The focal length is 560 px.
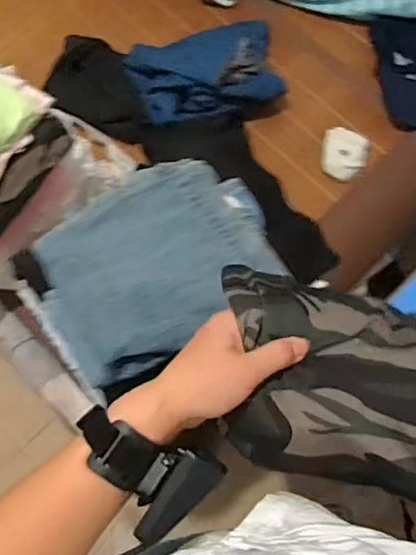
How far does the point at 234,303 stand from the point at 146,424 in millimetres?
112

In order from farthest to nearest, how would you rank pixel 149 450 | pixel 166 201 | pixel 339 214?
pixel 339 214, pixel 166 201, pixel 149 450

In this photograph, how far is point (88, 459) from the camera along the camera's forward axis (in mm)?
365

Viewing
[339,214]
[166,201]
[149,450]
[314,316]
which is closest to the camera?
[149,450]

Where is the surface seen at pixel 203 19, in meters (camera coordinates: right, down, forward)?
(-0.009, -0.524, 1.139)

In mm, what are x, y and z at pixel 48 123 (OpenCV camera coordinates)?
(-226, -220, 803)

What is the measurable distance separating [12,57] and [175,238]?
2.384ft

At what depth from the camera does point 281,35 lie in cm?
113.2

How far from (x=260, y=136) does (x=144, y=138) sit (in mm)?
220

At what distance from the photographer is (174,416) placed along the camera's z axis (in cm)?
37.9

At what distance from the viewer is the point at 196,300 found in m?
0.584

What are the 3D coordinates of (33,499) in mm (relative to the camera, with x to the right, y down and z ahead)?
(-108, 137, 352)

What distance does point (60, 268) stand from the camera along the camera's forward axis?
1.949 ft

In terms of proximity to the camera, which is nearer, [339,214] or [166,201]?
[166,201]

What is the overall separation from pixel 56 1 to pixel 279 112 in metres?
0.522

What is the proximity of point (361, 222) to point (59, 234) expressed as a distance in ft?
2.142

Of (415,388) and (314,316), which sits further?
(314,316)

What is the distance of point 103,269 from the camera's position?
0.590 m

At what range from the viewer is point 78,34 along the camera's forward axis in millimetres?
1139

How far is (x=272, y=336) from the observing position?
16.33 inches

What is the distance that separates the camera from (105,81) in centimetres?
111.1

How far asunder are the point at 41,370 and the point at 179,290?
44.9 centimetres

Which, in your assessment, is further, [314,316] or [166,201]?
[166,201]
